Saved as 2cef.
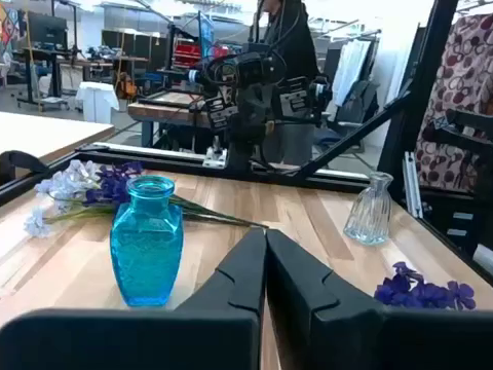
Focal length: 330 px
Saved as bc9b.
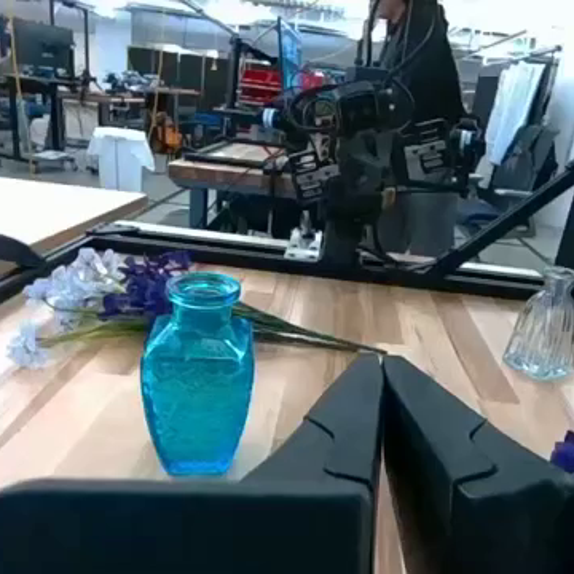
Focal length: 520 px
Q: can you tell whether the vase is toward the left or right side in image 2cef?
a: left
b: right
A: a
